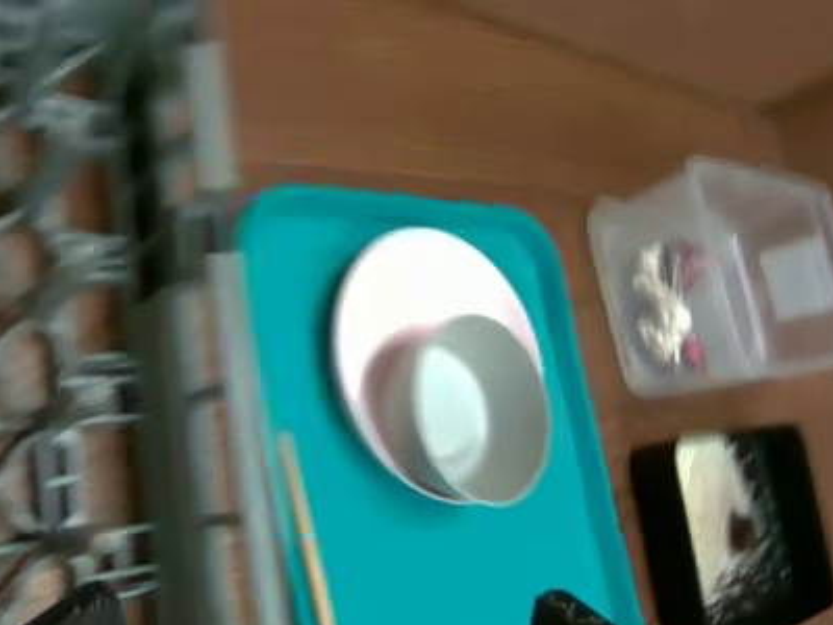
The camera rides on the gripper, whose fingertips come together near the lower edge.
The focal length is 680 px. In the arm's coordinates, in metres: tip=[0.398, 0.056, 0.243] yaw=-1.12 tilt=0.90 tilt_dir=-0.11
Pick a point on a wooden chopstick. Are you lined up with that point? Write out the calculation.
Wooden chopstick: at (323, 613)
Spot straight below the gripper: (13, 576)
Error right in the picture ≈ 0.164 m
Error up in the picture ≈ -0.020 m
Picture right, in the arm's axes = (cos(yaw), sin(yaw)) = (cos(-1.12), sin(-1.12)) = (0.436, -0.900)
Picture up, in the arm's axes = (-sin(yaw), cos(yaw)) = (0.900, 0.436)
Move = error right * picture right + error up * picture up = 0.164 * (0.436, -0.900) + (-0.020) * (0.900, 0.436) = (0.054, -0.156) m
Goal = tip + move = (0.398, 0.056) + (0.054, -0.156) = (0.452, -0.100) m
Length of the move = sqrt(0.054^2 + (-0.156)^2) = 0.165 m
Lined up (within 0.02 m)? 0.165 >= 0.02, so no
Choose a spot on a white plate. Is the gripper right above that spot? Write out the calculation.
White plate: at (421, 280)
Spot straight below the gripper: (13, 576)
Error right in the picture ≈ 0.241 m
Error up in the picture ≈ 0.198 m
Picture right, in the arm's axes = (cos(yaw), sin(yaw)) = (cos(-1.12), sin(-1.12)) = (0.436, -0.900)
Picture up, in the arm's axes = (-sin(yaw), cos(yaw)) = (0.900, 0.436)
Move = error right * picture right + error up * picture up = 0.241 * (0.436, -0.900) + 0.198 * (0.900, 0.436) = (0.283, -0.131) m
Goal = tip + move = (0.398, 0.056) + (0.283, -0.131) = (0.681, -0.075) m
Length of the move = sqrt(0.283^2 + (-0.131)^2) = 0.312 m
Lined up (within 0.02 m)? 0.312 >= 0.02, so no
